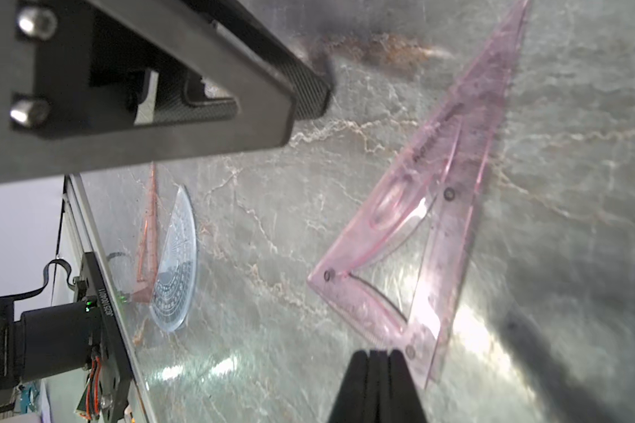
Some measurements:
how far to strafe and how far to raise or lower to aim at the pink triangle ruler
Measure in mm. right: 17 and up: 20
How far to the left or right of where the gripper is pointing is the bluish protractor in mm? left: 141
How far is the pink triangle ruler from where the picture was taken in mm? Just the number. 129
Along the gripper's forward direction, how far do the fingertips have left to the bluish protractor in mm? Just the number. 144
